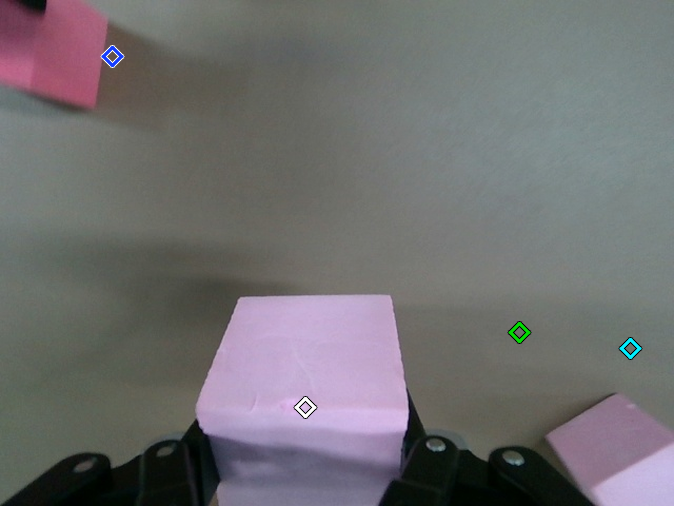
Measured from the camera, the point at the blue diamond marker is 274 mm away.
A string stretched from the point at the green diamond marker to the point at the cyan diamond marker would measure 85 mm.
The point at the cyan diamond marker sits 303 mm from the camera.
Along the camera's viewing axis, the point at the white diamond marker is 125 mm out.
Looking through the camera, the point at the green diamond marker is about 302 mm away.
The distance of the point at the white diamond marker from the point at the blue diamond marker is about 276 mm.
